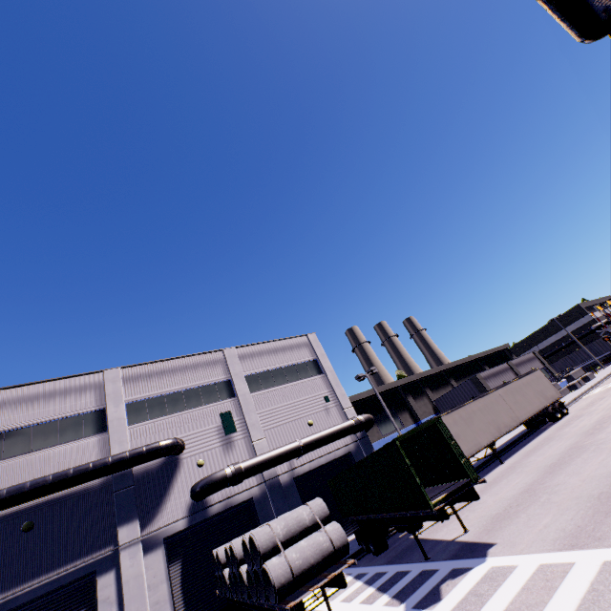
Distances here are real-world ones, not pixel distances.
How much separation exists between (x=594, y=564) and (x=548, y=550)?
150 centimetres

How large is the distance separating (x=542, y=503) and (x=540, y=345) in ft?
222

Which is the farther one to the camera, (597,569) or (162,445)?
(162,445)

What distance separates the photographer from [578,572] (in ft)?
19.7

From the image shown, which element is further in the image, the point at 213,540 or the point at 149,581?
the point at 213,540

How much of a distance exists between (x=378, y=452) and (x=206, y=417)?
13367 mm

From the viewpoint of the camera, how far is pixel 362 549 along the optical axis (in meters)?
15.3

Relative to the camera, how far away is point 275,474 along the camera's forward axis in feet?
65.5

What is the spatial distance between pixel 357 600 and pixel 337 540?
3612 mm

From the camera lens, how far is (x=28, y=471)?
1588cm

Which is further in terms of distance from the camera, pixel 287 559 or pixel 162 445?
pixel 162 445

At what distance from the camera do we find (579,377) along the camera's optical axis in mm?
41250

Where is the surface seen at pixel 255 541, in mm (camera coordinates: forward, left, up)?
(8258, 1355, -6387)

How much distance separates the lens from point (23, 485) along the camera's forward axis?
14.7 metres

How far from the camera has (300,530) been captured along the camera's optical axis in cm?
873

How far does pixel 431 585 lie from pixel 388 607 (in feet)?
4.52

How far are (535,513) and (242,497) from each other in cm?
1517

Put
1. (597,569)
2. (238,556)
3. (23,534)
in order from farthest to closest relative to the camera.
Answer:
(23,534) > (238,556) > (597,569)

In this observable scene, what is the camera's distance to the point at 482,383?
36.8 metres

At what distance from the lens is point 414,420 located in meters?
40.2

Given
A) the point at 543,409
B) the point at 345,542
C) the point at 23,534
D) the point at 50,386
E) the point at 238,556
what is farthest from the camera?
the point at 543,409

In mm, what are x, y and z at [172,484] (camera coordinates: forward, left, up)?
(17781, 7752, -10419)

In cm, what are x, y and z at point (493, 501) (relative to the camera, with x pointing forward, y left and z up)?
(1295, -795, -831)
